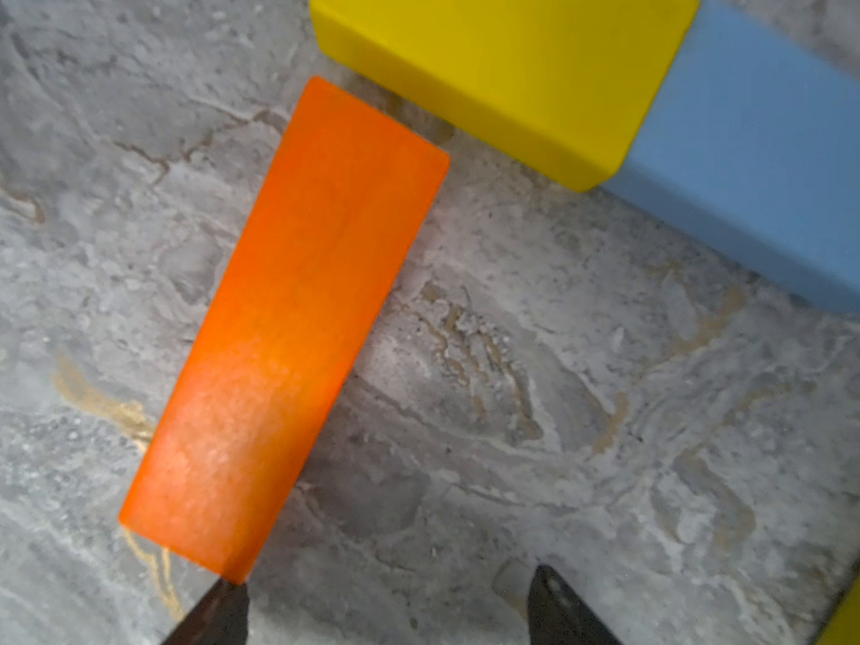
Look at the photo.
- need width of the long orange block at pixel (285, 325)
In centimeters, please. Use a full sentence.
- In reality, the long orange block at pixel (285, 325) is 2.8 cm wide.
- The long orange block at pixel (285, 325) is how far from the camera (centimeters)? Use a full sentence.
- The camera is separated from the long orange block at pixel (285, 325) by 7.8 cm.
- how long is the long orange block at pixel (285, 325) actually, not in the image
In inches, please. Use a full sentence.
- The maximum extent of the long orange block at pixel (285, 325) is roughly 3.4 in.
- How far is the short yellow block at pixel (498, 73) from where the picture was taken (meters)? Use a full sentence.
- The short yellow block at pixel (498, 73) has a depth from the camera of 0.072 m.
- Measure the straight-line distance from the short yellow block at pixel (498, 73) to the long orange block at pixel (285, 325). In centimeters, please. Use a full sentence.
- From the short yellow block at pixel (498, 73) to the long orange block at pixel (285, 325) it is 5.6 cm.
